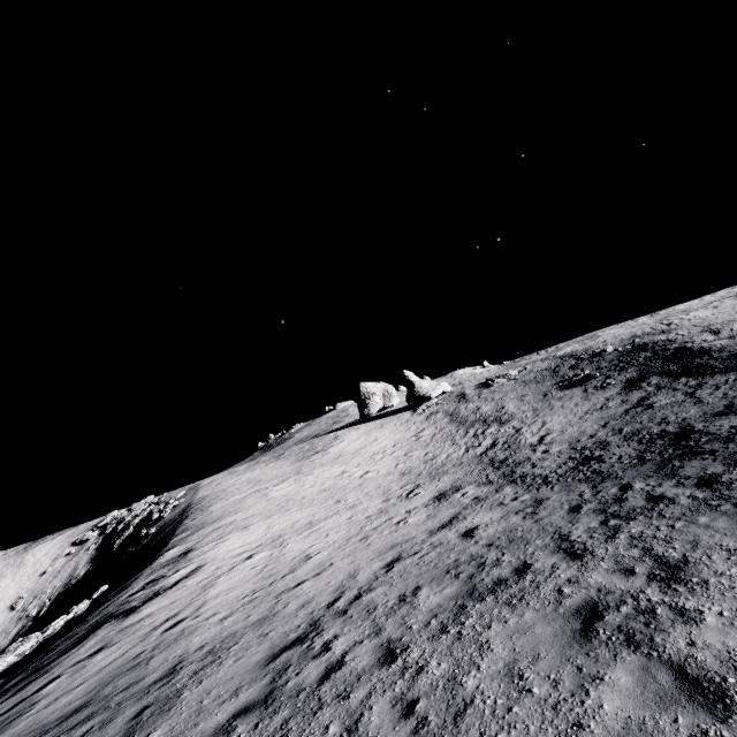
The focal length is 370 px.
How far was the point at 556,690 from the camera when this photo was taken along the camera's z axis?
13.4 ft

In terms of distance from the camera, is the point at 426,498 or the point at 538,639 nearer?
the point at 538,639

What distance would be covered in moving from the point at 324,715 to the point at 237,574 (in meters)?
11.6

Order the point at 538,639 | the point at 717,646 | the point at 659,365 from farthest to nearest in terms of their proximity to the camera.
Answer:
the point at 659,365, the point at 538,639, the point at 717,646

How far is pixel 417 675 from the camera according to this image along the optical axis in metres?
5.24

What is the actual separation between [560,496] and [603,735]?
9.79 meters

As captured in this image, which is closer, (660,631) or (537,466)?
(660,631)

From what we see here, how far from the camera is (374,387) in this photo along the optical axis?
67625 millimetres

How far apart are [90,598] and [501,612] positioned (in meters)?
24.5

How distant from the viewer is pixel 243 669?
7312mm

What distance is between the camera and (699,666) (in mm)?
3768

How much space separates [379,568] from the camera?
10.9m

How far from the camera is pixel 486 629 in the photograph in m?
5.79

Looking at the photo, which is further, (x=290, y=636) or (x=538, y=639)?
(x=290, y=636)

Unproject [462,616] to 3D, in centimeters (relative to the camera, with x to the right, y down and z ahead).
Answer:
(164, 434, 645)

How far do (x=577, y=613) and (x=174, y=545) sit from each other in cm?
2645

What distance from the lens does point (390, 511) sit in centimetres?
1933

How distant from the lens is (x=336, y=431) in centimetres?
6162

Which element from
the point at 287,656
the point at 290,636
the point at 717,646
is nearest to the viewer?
the point at 717,646

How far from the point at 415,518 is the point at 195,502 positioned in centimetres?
3074

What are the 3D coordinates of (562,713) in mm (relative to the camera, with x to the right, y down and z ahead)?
(1989, 3535, 3777)

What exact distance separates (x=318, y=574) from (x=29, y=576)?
201 ft

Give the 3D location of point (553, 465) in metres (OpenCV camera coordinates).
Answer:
(8.87, 4.67, 17.69)
